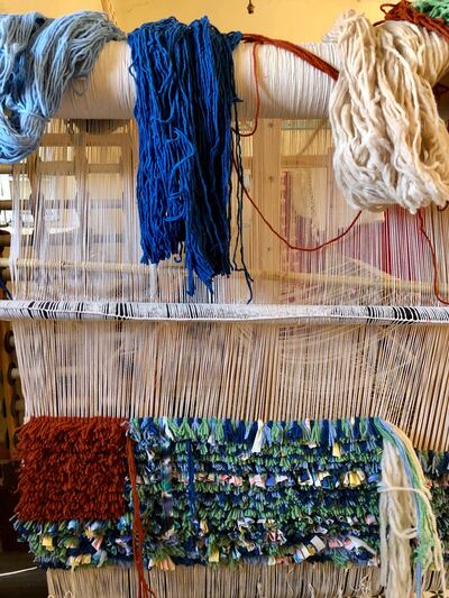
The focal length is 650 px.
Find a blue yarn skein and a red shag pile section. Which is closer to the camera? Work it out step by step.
Blue yarn skein: pixel (186, 145), depth ≈ 101.6 cm
Red shag pile section: pixel (72, 469), depth ≈ 119.3 cm
Comparison: 101.6 < 119.3
Answer: blue yarn skein
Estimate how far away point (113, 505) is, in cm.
120.2
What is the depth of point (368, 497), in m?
1.230
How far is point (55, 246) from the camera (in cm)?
118.8
